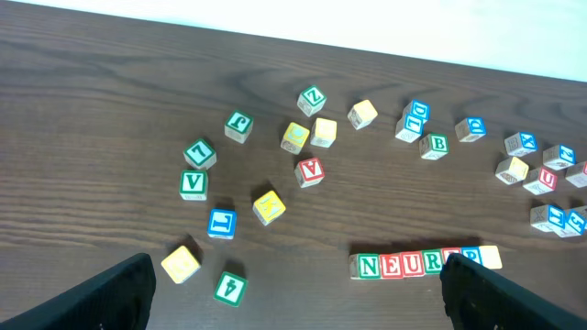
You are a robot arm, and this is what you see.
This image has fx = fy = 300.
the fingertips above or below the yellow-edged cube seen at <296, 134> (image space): Below.
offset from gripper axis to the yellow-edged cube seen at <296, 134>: 0.1 centimeters to the right, then 7.3 centimeters down.
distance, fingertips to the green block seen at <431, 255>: 35.7 centimeters.
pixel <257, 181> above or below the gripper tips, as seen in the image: Above.
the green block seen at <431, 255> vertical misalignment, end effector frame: 20.7 centimeters down.
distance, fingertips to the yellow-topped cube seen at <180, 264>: 27.9 centimeters.
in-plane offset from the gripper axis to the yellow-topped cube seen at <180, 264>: 12.8 centimeters to the left, then 17.3 centimeters down.
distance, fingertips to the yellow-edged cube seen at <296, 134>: 33.0 centimeters.
